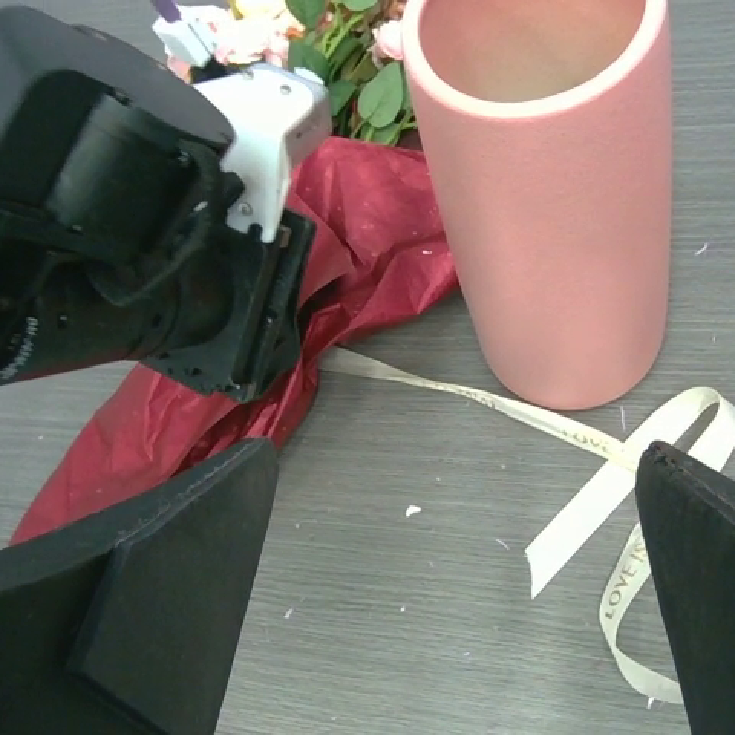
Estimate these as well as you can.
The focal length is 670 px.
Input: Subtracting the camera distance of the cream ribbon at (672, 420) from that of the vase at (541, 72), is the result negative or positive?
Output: negative
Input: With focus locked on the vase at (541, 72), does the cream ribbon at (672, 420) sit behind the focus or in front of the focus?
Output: behind the focus
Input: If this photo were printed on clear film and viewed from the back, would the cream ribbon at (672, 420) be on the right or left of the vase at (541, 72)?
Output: left
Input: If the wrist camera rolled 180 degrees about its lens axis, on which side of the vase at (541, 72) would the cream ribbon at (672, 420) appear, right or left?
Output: left
